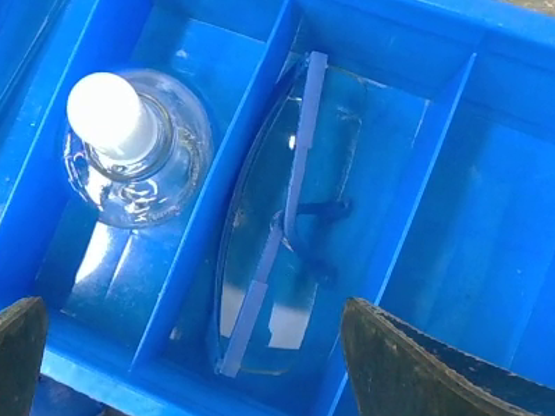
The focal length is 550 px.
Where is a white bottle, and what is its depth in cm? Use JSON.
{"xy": [138, 142], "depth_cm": 21.6}
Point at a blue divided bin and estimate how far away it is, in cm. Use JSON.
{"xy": [494, 228], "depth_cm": 27.0}
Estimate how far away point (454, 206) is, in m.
0.27
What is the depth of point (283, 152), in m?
0.29
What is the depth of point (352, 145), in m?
0.28
